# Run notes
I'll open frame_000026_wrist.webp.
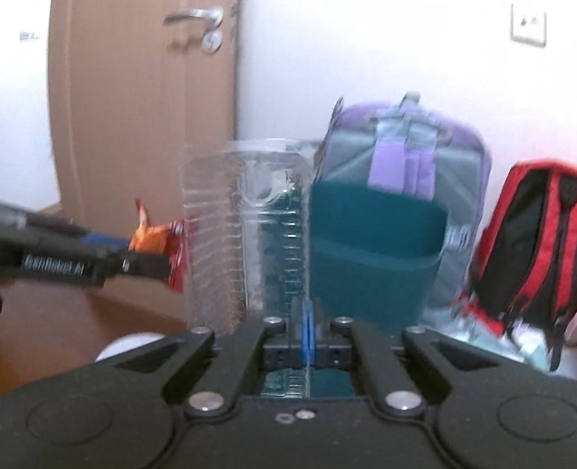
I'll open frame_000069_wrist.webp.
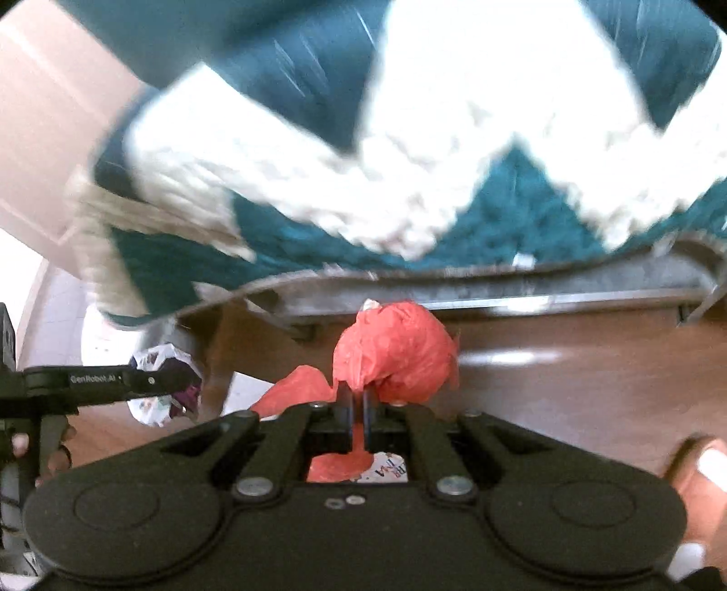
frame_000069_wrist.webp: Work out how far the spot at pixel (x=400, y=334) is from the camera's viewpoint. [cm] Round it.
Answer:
It's 14cm away.
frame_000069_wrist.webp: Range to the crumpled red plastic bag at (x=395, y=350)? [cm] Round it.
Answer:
I'd say 14cm.
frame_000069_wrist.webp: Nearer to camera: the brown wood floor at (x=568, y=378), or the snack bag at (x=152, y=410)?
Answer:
The snack bag is nearer.
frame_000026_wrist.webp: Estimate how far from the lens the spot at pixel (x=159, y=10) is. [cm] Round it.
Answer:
Somewhere near 71cm.
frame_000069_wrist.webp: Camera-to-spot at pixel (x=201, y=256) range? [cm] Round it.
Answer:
Around 27cm.
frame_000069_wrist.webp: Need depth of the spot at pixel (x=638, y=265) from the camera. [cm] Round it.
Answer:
It's 26cm away.
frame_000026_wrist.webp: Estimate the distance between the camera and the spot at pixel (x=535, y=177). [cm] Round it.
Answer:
Depth: 53cm.
